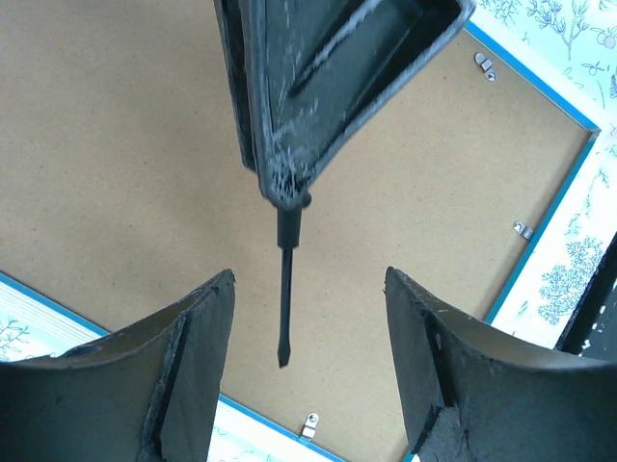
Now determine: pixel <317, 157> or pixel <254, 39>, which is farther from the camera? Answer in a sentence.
For pixel <317, 157> versus pixel <254, 39>, the deeper object is pixel <317, 157>.
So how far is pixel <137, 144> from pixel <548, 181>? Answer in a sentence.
The distance of pixel <137, 144> from pixel <548, 181> is about 29.4 cm.
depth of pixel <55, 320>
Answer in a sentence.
Looking through the camera, pixel <55, 320> is about 21.9 cm away.
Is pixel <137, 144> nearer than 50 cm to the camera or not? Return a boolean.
True
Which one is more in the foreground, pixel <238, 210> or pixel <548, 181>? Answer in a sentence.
Looking at pixel <238, 210> and pixel <548, 181>, what sits nearer the lens is pixel <238, 210>.
